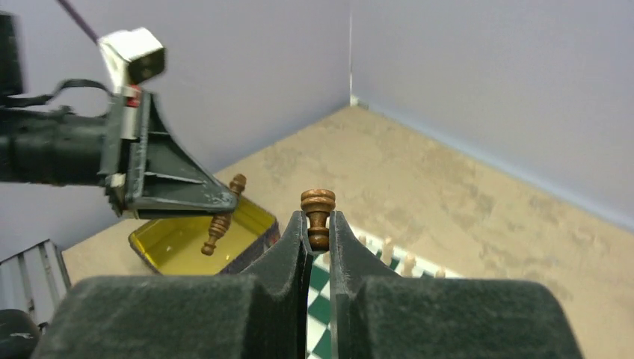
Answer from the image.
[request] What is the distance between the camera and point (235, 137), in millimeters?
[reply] 716 millimeters
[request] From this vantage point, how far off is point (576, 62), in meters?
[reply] 0.486 meters
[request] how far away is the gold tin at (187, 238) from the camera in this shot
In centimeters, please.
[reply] 54.3 centimeters
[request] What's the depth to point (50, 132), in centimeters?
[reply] 23.6 centimeters
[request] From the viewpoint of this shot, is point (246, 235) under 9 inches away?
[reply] No
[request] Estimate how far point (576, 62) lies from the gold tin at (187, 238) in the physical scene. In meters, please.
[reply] 0.675 meters
